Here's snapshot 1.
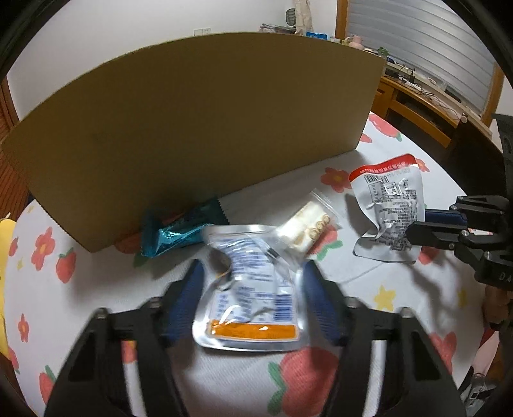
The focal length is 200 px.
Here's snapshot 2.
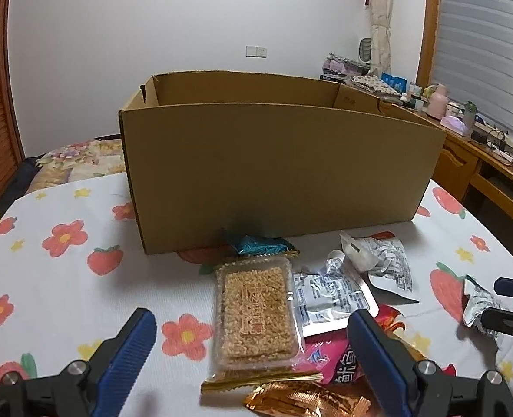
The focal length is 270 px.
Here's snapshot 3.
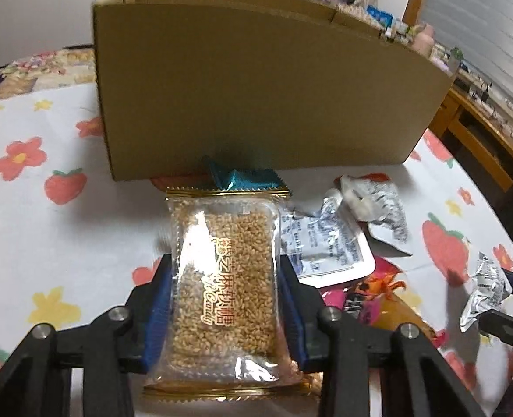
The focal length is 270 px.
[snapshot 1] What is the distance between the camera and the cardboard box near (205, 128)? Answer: 103 millimeters
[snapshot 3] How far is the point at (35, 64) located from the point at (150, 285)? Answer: 1196 millimeters
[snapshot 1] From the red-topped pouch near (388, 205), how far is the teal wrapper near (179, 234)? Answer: 148 millimeters
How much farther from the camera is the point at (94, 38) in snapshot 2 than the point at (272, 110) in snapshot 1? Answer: 1204 millimeters
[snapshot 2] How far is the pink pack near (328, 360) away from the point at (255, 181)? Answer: 134 millimeters
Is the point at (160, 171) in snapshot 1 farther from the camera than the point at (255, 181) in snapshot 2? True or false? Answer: false
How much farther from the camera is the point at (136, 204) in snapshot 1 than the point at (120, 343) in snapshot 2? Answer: 41 millimeters
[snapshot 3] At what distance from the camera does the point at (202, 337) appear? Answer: 98 millimeters
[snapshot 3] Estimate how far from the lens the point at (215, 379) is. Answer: 89 millimeters
